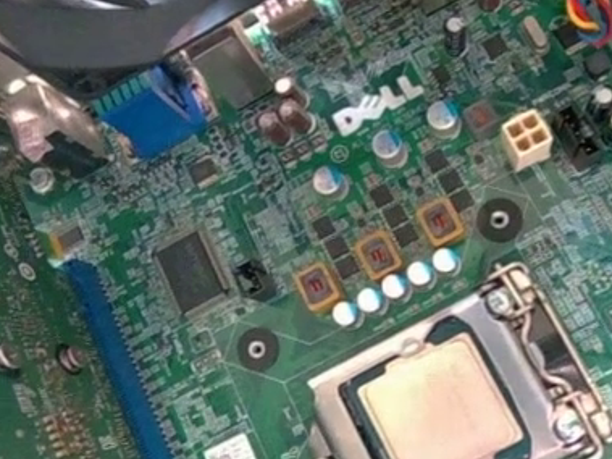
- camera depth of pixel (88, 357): 17.6 cm
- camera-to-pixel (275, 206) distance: 19.1 cm
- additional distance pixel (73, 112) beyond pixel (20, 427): 6.1 cm
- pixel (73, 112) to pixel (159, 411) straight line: 9.3 cm
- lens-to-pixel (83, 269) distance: 19.5 cm
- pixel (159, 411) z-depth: 18.7 cm
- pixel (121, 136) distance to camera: 20.6 cm
